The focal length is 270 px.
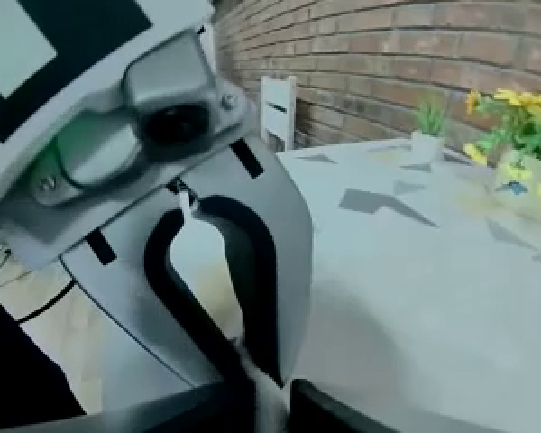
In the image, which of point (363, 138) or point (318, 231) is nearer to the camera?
point (318, 231)

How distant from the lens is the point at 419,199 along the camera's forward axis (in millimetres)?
329

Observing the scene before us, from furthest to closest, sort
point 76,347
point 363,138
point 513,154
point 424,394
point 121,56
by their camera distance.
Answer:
point 76,347 > point 363,138 > point 513,154 > point 424,394 > point 121,56

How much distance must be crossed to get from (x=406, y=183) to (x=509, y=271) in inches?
7.79

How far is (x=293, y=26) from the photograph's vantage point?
0.973 metres

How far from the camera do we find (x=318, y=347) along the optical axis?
0.514ft

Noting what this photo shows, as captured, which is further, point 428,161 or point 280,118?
point 280,118

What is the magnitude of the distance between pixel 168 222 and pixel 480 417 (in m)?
0.193

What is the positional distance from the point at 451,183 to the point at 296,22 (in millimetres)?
902

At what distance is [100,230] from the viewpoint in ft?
0.347

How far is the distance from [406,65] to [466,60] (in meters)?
0.156

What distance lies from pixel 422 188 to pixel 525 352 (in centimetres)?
26.4

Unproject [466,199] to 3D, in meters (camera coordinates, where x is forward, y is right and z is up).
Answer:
(0.327, 0.266, 0.030)

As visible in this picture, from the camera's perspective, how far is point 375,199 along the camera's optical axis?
331mm

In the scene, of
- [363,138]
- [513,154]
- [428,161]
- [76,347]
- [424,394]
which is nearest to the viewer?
[424,394]

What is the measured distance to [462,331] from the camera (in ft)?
0.509

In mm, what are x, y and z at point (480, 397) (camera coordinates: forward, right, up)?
(112, 123, -101)

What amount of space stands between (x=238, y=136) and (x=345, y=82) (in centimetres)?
79.3

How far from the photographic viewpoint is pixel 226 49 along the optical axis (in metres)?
1.877

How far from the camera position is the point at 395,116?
0.625 m

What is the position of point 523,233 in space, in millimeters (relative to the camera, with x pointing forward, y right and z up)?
(254, 301, -11)

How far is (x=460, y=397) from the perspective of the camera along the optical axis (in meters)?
0.115

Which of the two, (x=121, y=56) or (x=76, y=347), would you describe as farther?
(x=76, y=347)
